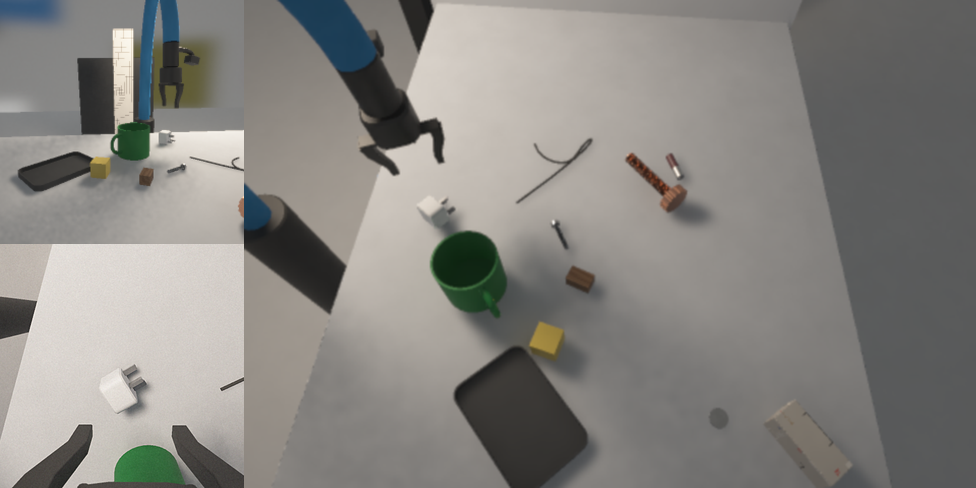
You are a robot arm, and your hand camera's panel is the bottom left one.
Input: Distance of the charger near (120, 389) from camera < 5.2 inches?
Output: Nope.
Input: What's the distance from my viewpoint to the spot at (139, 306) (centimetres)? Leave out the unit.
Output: 23.6
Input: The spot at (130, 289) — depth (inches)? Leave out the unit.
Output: 9.1
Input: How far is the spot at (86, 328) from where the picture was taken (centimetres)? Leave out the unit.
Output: 24.1
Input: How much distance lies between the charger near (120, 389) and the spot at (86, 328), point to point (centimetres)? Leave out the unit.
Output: 8.1
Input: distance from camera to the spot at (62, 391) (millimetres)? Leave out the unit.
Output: 260
